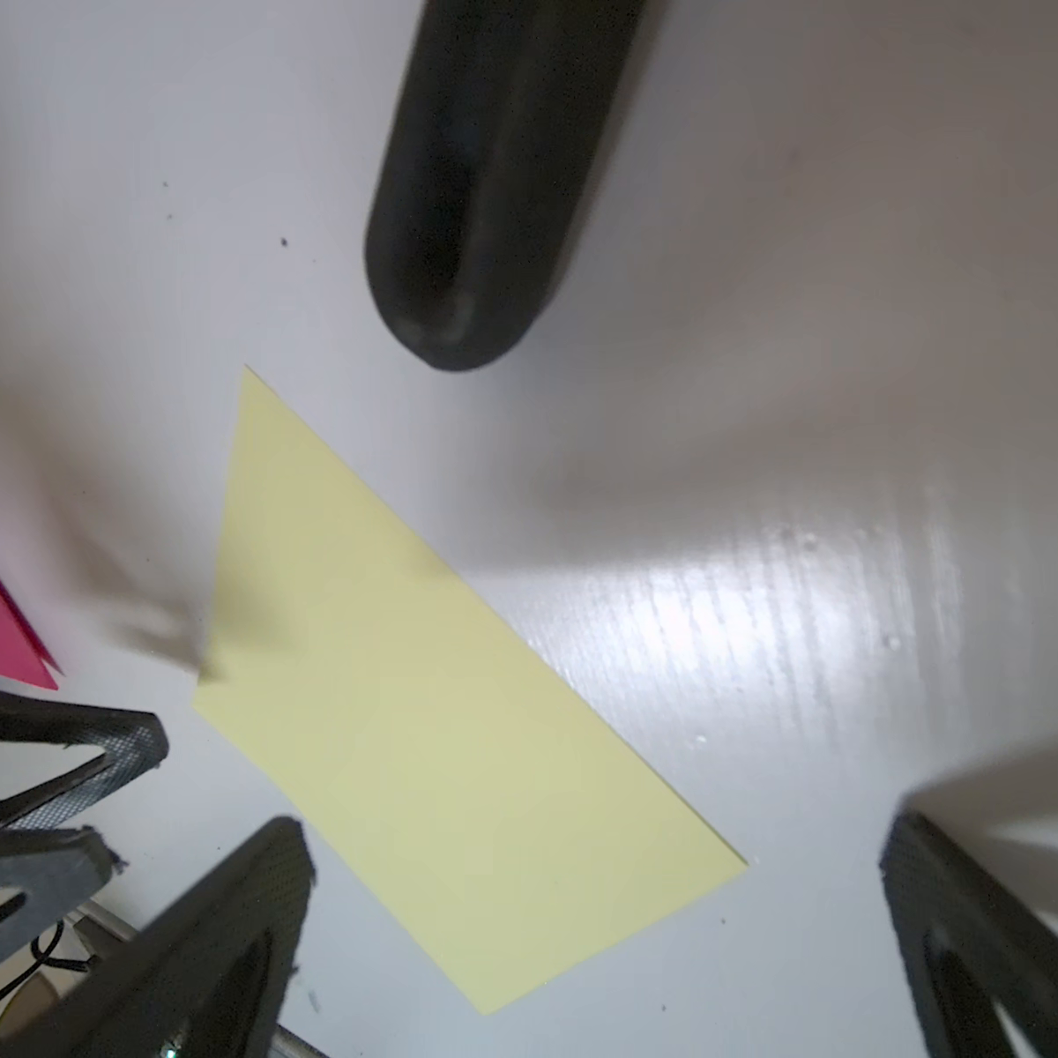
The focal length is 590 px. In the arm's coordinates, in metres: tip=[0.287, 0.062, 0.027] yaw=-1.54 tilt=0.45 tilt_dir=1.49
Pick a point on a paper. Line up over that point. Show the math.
Paper: at (516, 835)
Going straight down, the gripper lands at: (644, 756)
Error right in the picture: about -0.032 m
Error up in the picture: about -0.038 m
Picture right, in the arm's axes = (cos(yaw), sin(yaw)) = (cos(-1.54), sin(-1.54)) = (0.031, -1.000)
Picture up, in the arm's axes = (-sin(yaw), cos(yaw)) = (1.000, 0.031)
Move = error right * picture right + error up * picture up = -0.032 * (0.031, -1.000) + (-0.038) * (1.000, 0.031) = (-0.039, 0.031) m
Goal = tip + move = (0.287, 0.062) + (-0.039, 0.031) = (0.248, 0.093) m
Distance to move = sqrt((-0.039)^2 + 0.031^2) = 0.050 m
Lined up already (within 0.02 m)? 0.050 >= 0.02, so no
